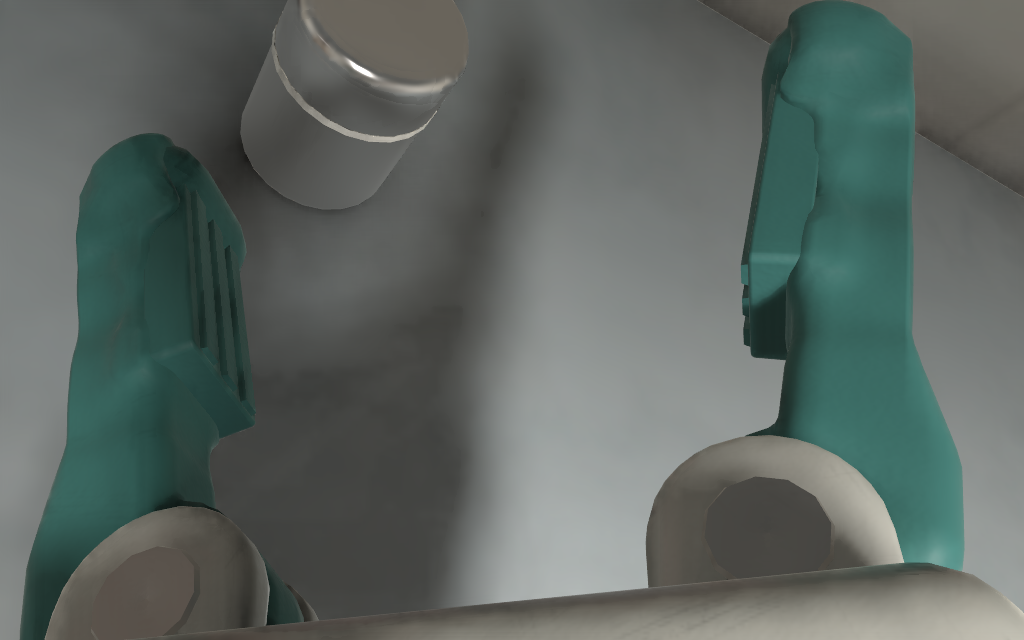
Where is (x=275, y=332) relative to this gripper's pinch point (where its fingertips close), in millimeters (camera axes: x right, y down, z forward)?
(-49, 28, 80)

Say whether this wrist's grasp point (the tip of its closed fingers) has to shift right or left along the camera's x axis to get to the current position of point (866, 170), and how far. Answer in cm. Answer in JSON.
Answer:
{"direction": "right", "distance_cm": 4.0}

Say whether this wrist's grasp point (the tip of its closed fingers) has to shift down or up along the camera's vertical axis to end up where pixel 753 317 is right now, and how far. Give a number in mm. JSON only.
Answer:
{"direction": "down", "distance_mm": 25}

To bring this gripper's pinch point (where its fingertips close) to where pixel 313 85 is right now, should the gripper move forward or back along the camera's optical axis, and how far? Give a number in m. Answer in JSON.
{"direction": "forward", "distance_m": 0.062}

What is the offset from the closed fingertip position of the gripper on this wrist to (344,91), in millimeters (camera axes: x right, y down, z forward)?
(-30, -21, 60)

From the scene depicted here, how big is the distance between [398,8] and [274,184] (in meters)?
0.05

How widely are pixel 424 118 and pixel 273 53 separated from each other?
0.113 ft

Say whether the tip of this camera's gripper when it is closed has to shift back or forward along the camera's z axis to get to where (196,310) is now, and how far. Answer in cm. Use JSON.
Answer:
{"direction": "back", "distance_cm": 2.1}

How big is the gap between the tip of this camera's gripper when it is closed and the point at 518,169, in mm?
140

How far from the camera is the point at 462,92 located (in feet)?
0.85

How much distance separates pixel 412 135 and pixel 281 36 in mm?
34

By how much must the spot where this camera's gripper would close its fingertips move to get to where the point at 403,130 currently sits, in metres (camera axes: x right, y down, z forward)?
(-0.020, -0.017, 0.074)

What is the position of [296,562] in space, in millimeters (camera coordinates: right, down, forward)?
(-44, 50, 182)

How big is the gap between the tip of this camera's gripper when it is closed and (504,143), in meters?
0.14

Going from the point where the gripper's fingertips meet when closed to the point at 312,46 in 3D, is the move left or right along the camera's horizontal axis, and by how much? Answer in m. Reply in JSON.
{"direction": "left", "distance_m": 0.035}

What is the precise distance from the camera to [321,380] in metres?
0.20

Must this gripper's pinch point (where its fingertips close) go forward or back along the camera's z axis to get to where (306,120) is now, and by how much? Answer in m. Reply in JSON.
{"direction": "forward", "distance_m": 0.071}

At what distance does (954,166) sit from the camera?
1.277ft

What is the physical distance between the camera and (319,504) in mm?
189

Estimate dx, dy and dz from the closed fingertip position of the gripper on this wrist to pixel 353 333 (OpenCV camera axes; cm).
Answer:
(-3.3, 2.8, 9.0)
